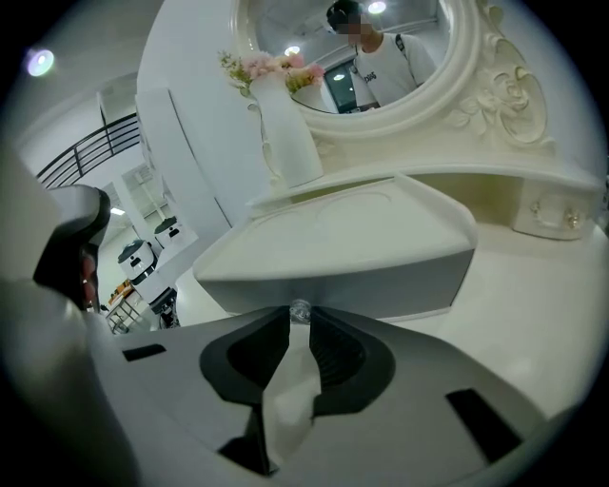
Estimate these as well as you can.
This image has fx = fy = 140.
Question: Depth estimate for the surface at column 346, row 320, please. Give it in centimeters. A rough figure will do.
Answer: Approximately 8 centimetres.

Question: Can you tell how far the surface at column 198, row 317 is from the camera? Give it in centimeters. A rough figure will do.
Answer: Approximately 19 centimetres.

Question: what is distance of the surface at column 268, row 244 to the camera
Give it in centimeters. A rough figure will do.
Answer: Approximately 14 centimetres.

Question: Measured from the camera, is the surface at column 284, row 244 farther than the surface at column 193, row 165? Write 1 for yes and 0 for no.
Answer: 0

